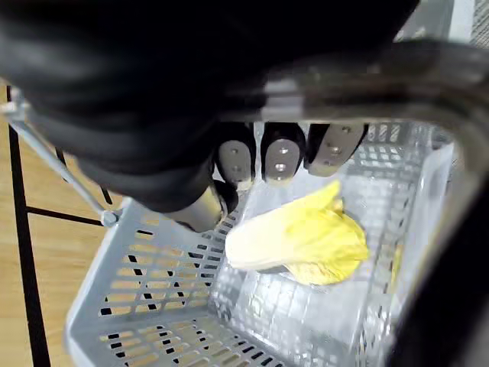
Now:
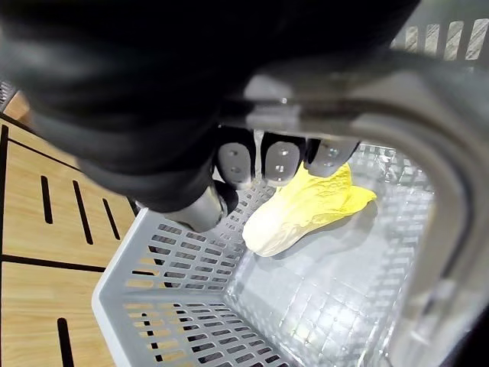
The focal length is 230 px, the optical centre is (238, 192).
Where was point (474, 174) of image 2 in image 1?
out of view
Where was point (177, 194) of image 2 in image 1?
on the gripper
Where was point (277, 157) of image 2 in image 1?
on the gripper
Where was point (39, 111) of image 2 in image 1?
on the gripper
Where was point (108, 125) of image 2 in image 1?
on the gripper
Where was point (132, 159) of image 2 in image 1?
on the gripper
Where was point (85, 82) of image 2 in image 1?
on the gripper
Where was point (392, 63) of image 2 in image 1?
on the gripper
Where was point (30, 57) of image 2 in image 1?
on the gripper
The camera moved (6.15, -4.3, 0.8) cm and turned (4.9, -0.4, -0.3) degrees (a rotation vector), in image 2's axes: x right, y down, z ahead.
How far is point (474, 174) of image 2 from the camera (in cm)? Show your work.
In image 1: out of view, so can't triangulate
Depth by eye ≈ 4.8 cm
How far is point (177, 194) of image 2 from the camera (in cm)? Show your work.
In image 1: it moves with the camera, so can't triangulate
Depth by eye ≈ 7.4 cm
